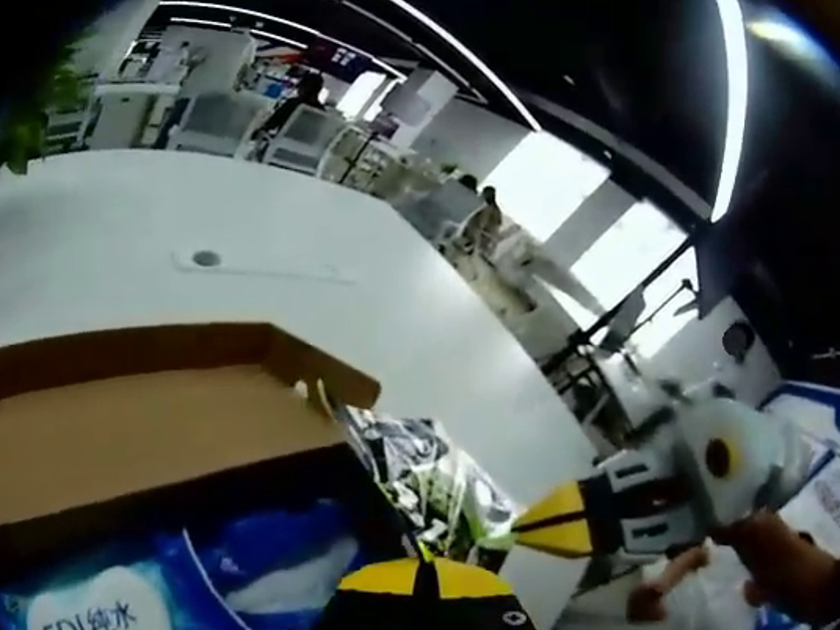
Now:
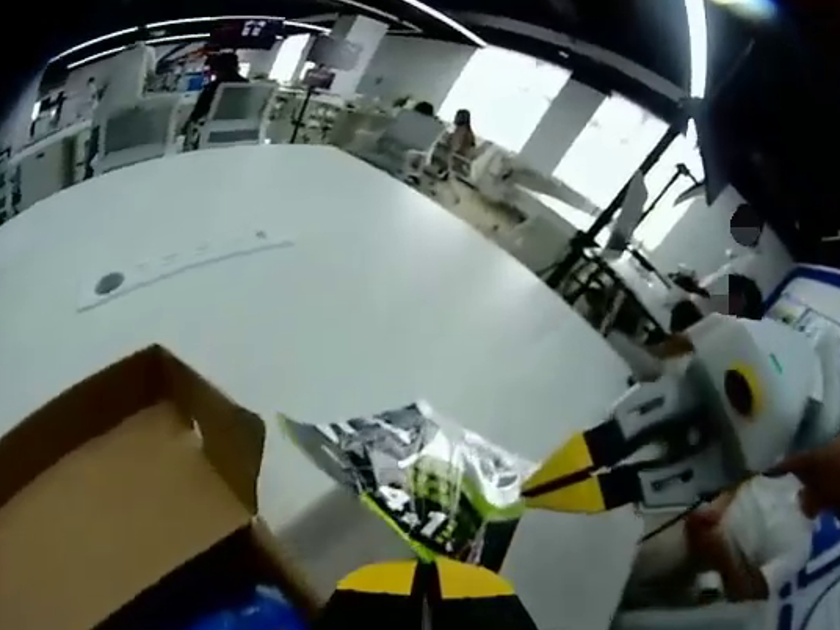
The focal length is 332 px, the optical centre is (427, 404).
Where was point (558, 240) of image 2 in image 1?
[558, 333]
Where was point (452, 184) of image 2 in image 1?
[474, 259]
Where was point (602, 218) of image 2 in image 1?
[601, 321]
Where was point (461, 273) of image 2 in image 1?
[474, 344]
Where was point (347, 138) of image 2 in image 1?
[392, 191]
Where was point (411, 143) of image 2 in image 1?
[449, 212]
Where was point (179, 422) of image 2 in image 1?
[279, 381]
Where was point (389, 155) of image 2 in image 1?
[426, 219]
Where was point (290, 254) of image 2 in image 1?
[352, 292]
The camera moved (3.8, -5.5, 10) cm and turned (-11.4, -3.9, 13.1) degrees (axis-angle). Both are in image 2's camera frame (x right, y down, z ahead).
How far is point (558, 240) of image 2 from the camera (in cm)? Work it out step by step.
Same point in image 1: (558, 333)
Lens distortion: too large to triangulate
Estimated depth: about 171.8 cm
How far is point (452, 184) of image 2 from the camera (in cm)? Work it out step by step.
Same point in image 1: (474, 259)
Lens distortion: too large to triangulate
Estimated depth: about 355.9 cm
